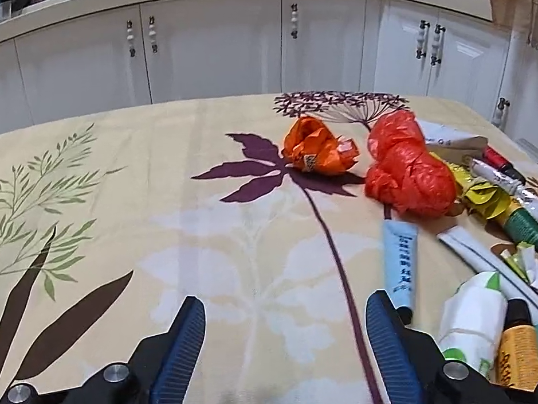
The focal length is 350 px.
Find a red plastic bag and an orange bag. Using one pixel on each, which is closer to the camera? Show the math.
Red plastic bag: pixel (408, 178), depth ≈ 21.9 cm
Orange bag: pixel (313, 150), depth ≈ 26.1 cm
Compare the depths: 21.9 < 26.1
Closer to the camera: red plastic bag
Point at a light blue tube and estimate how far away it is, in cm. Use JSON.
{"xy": [399, 235], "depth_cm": 21.3}
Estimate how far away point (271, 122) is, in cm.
35.9
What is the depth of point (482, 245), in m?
0.21
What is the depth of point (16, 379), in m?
0.13
